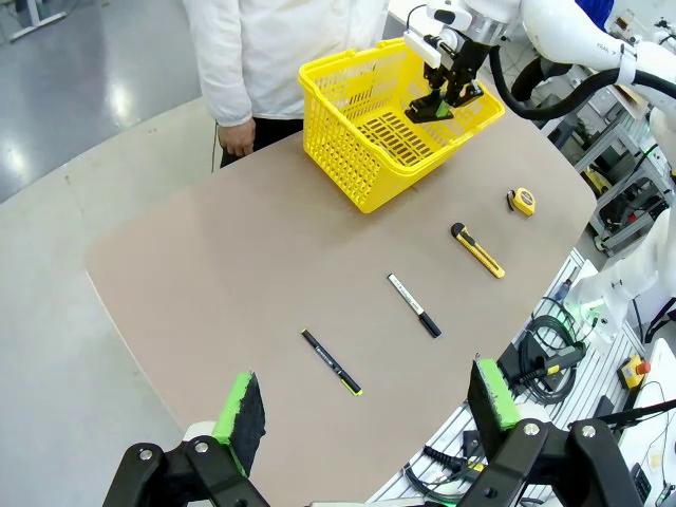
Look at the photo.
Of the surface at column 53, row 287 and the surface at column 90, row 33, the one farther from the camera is the surface at column 90, row 33.
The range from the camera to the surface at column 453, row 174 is 0.8 m.
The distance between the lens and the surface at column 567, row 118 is 2.0 m.
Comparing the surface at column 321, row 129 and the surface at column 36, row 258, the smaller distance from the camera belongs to the surface at column 321, row 129.
